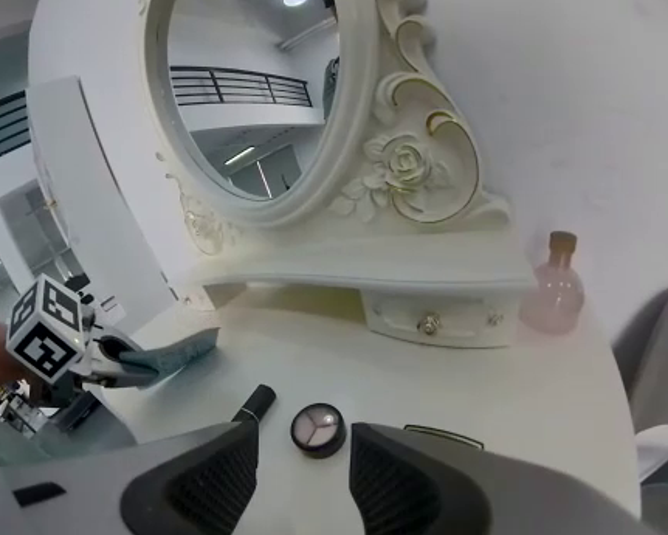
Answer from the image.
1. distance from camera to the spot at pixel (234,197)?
48.3 cm, roughly.
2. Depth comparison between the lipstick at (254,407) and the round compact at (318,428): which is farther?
The lipstick is the farther one.
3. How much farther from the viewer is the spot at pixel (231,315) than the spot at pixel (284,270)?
Looks like 11.6 cm.
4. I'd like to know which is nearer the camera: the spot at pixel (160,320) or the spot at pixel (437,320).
Pretty sure it's the spot at pixel (437,320).
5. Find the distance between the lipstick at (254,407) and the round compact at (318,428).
7.8 cm or so.
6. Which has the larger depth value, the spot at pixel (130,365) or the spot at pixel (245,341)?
That would be the spot at pixel (245,341).
